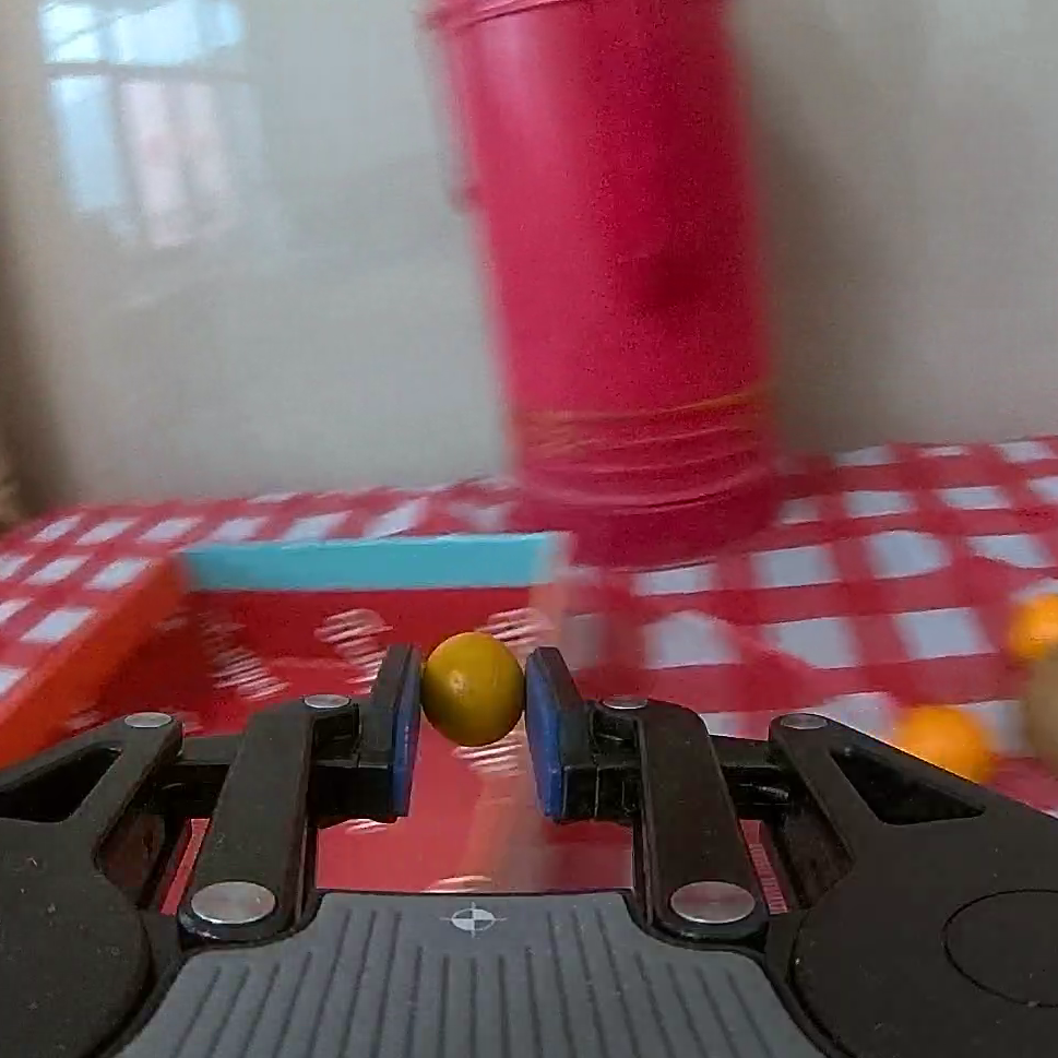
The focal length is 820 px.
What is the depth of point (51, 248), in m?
0.596
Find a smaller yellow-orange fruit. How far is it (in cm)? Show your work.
Position in the image: (471, 684)
Opposite edges: (472, 632), (472, 746)
Size in pixels = 746 − 632 = 114 px
True size ≈ 2.1 cm
Depth = focal length × true size ÷ size in pixels = 820 × 2.1 ÷ 114 = 15.1 cm
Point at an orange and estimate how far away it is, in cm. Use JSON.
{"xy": [950, 738], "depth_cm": 20.6}
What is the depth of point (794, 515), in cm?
41.5
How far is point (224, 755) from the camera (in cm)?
9.5
